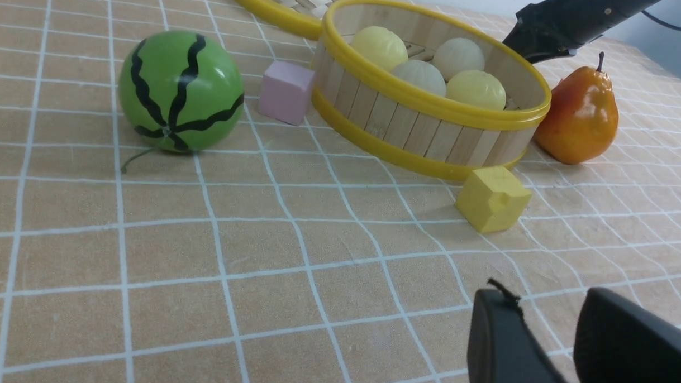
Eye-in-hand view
Can you tell how far the pear at <581, 104> is from the camera?
approximately 46.7 cm
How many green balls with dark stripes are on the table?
There is one green ball with dark stripes.
How far do you reckon the watermelon ball at <179, 90> is from the pear at <581, 104>?
approximately 36.2 cm
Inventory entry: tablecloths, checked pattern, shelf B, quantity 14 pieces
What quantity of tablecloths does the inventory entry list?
14 pieces
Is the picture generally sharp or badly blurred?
Generally sharp
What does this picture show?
A robot gripper's view of a tabletop with a grid-patterned cloth, holding a yellow-rimmed basket of round objects, a watermelon-patterned ball, a pear and two small blocks.
